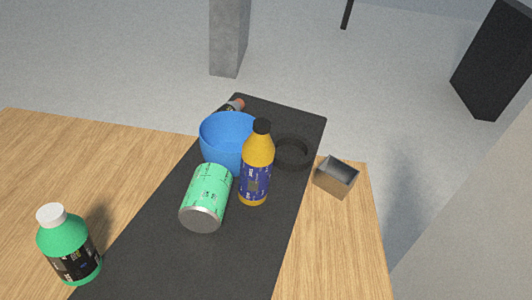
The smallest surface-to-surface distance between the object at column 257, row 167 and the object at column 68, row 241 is 25.3 cm.
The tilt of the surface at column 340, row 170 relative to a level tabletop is 90°.
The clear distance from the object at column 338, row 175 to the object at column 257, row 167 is 10.6 cm.
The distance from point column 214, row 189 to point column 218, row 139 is 20.7 cm.
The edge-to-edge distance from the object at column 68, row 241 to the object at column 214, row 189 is 12.6 cm.
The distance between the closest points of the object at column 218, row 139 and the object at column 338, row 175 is 12.0 cm.
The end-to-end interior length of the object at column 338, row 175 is 6.9 cm.
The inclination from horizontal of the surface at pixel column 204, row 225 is 90°.
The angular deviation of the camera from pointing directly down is 48°.
